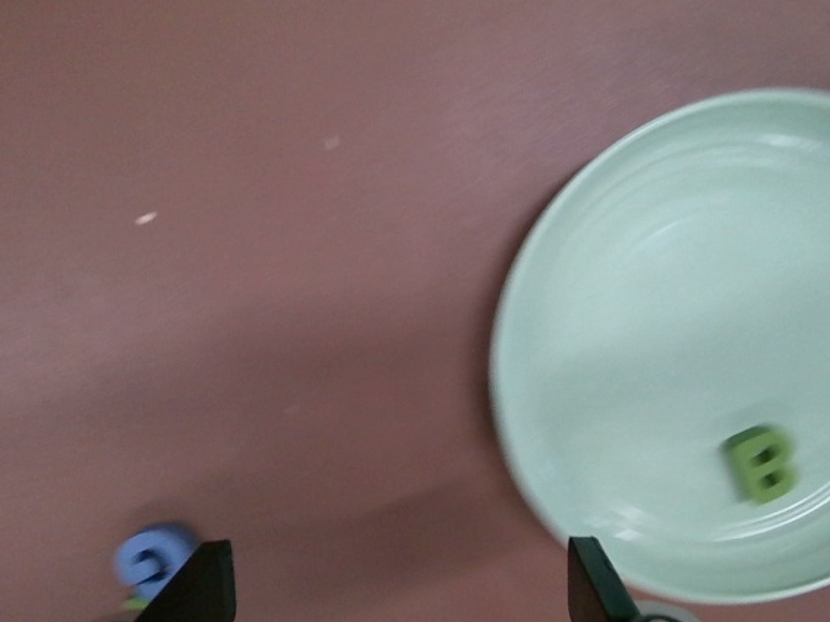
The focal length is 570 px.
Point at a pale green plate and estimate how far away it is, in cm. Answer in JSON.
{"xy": [703, 291], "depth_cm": 23.2}
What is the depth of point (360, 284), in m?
0.23
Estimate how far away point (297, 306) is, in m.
0.23
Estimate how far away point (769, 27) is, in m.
0.22
